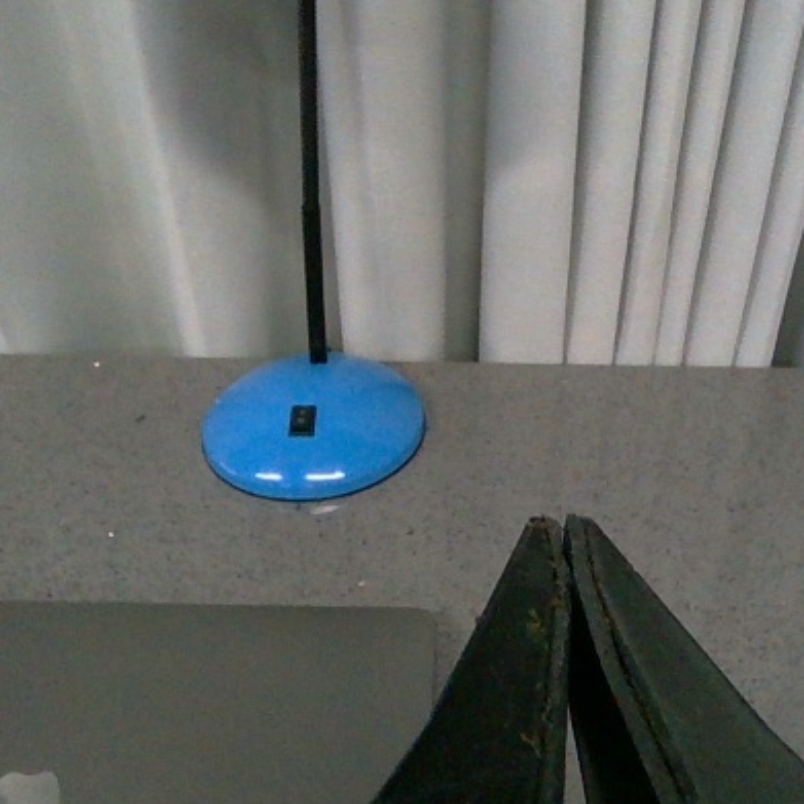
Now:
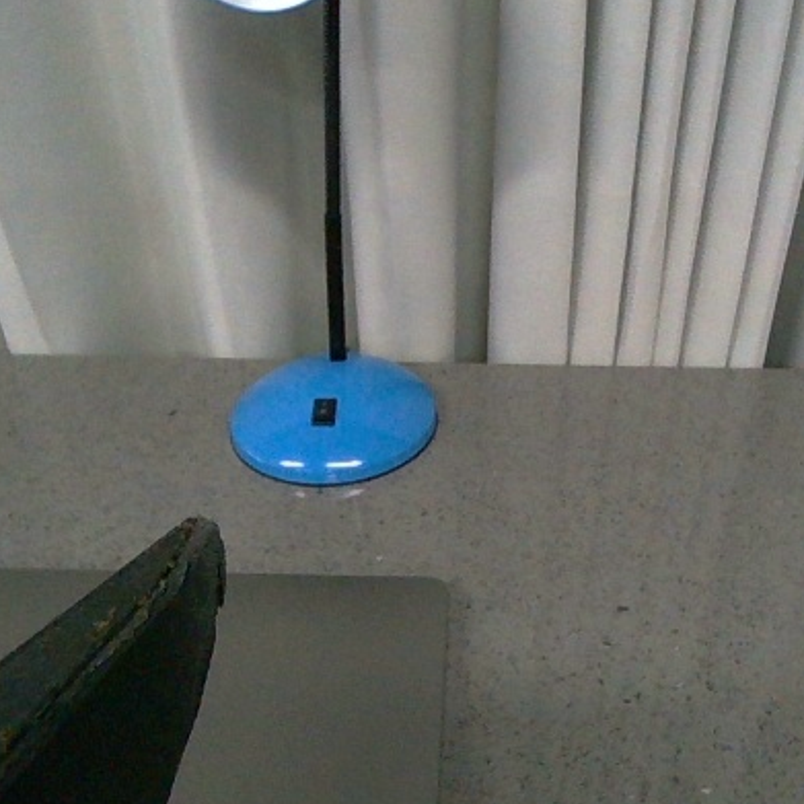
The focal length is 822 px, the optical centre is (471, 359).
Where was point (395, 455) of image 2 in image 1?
[380, 466]
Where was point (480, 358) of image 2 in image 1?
[471, 357]
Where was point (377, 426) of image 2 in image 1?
[360, 434]
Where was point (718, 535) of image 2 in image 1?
[727, 556]
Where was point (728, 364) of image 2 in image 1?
[735, 364]
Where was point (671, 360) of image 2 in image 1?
[674, 359]
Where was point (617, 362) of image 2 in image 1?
[617, 362]
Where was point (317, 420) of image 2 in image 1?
[295, 429]
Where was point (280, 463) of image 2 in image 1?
[256, 476]
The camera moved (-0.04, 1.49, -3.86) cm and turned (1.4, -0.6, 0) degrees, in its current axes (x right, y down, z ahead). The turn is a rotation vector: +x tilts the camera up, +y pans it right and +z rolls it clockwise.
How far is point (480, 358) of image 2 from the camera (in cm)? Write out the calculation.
Same point in image 1: (471, 357)
Lens distortion: small
With the camera's turn undone = (471, 357) rotated by (-1.4, 0.6, 0) degrees = (480, 377)
Parallax in y = 377 − 358 = 19 px
Pixels from centre = 377 − 359 = 18 px
Depth = (focal length × move down − pixels from centre × move ahead) ÷ parallax = (822 × 1.49 − 18 × (-3.86)) ÷ 19 = (1224.78 − (-69.48)) ÷ 19 = 1294.26 ÷ 19 = 68.1 cm
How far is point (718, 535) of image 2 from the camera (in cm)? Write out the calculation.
Same point in image 1: (727, 556)
Lens distortion: small
With the camera's turn undone = (727, 556) rotated by (-1.4, 0.6, 0) degrees = (738, 578)
Parallax in y = 578 − 535 = 43 px
Pixels from centre = 578 − 359 = 219 px
Depth = (focal length × move down − pixels from centre × move ahead) ÷ parallax = (822 × 1.49 − 219 × (-3.86)) ÷ 43 = (1224.78 − (-845.34)) ÷ 43 = 2070.12 ÷ 43 = 48.1 cm
